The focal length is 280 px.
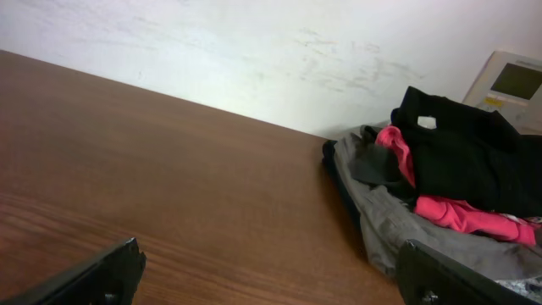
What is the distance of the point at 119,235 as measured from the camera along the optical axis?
0.282 m

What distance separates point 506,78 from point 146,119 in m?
0.681

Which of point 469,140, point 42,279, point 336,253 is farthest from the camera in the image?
point 469,140

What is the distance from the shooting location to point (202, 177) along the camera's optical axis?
0.399 m

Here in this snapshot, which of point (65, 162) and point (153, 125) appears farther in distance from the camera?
point (153, 125)

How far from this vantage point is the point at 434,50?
20.33 inches

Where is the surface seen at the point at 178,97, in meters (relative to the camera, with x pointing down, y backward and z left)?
(-0.123, -0.628, 0.207)

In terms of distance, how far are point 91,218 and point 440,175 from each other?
15.73 inches

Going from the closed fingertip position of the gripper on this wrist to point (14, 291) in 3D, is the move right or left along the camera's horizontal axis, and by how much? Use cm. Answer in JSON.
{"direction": "left", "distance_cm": 20.1}

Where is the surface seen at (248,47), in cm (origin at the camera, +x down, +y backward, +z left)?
(-21.1, -55.9, 4.1)

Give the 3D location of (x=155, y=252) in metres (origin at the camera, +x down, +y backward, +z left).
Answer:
(0.102, -0.276, 0.114)

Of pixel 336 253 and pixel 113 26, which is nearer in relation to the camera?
pixel 336 253

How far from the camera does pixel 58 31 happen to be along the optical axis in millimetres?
589

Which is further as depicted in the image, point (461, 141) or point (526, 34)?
point (526, 34)

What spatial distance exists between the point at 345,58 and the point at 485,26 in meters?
0.247

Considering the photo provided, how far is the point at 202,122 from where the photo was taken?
21.69 inches

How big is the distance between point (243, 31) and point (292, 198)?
348 mm

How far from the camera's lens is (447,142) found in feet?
1.121

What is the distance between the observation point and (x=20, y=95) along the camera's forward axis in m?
0.473

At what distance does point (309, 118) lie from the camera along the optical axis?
0.612 m

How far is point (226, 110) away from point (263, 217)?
336 mm

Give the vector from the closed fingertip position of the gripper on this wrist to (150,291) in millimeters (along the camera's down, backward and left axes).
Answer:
(88, -146, 104)

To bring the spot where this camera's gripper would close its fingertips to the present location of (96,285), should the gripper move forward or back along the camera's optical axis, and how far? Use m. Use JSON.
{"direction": "back", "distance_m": 0.024}

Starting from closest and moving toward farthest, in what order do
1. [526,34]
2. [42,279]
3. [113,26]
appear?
[42,279] → [526,34] → [113,26]

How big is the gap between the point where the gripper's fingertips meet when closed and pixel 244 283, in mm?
200

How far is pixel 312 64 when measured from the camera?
558 millimetres

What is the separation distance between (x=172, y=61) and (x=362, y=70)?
15.76 inches
